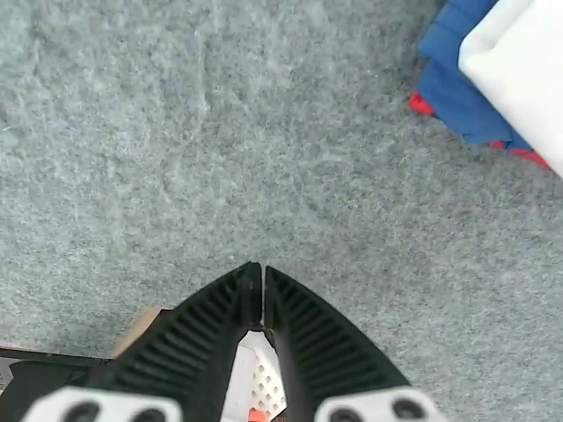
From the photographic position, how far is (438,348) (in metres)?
0.259

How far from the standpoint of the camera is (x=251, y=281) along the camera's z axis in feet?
0.411

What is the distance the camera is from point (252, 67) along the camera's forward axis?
17.9cm

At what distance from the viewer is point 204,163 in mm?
202

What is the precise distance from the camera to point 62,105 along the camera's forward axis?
0.625 ft

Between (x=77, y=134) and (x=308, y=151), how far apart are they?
11.4 cm

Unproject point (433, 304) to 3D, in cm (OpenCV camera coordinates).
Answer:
(8.7, 5.7, 24.1)

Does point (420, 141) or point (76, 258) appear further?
point (76, 258)

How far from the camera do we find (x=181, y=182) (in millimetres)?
208

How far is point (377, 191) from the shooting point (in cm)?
20.6

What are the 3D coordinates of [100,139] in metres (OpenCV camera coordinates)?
(-0.094, -0.036, 0.198)

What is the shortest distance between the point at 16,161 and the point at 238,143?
11.7 cm

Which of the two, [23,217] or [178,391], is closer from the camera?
[178,391]

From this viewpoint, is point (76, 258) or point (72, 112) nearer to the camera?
point (72, 112)

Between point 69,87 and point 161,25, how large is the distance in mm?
54

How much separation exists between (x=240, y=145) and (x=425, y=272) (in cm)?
12.8

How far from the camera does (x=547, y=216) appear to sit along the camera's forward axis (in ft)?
0.689
